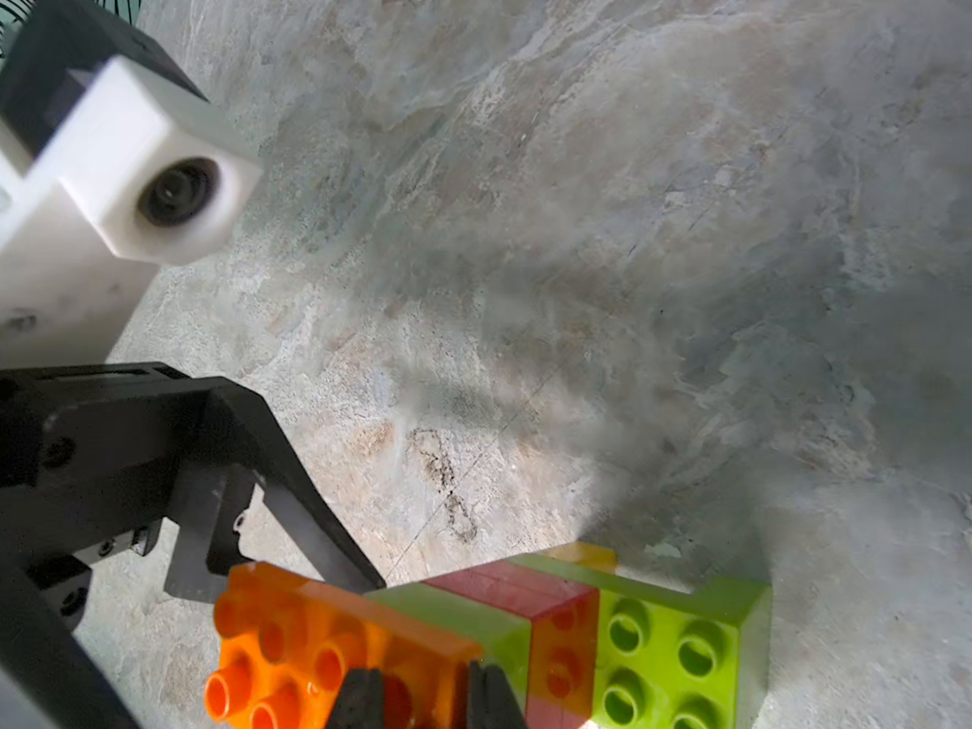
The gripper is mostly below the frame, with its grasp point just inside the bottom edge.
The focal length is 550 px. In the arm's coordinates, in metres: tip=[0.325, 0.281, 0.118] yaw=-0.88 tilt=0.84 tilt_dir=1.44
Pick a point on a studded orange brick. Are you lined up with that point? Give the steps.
Studded orange brick: pixel (296, 662)
Spot straight below the gripper: (418, 696)
Offset right in the image ≈ -0.027 m
Offset up in the image ≈ 0.000 m
Image right, in the arm's axes = (cos(yaw), sin(yaw)) = (cos(-0.88), sin(-0.88)) = (0.637, -0.771)
Image up, in the arm's axes = (-sin(yaw), cos(yaw)) = (0.771, 0.637)
Move = offset right × image right + offset up × image up = -0.027 × (0.637, -0.771) + 0.000 × (0.771, 0.637) = (-0.017, 0.021) m
New position = tip + move = (0.325, 0.281) + (-0.017, 0.021) = (0.308, 0.302) m
Distance to move = √((-0.017)² + 0.021²) = 0.027 m
Lined up (within 0.02 m)? 0.027 ≥ 0.02, so no
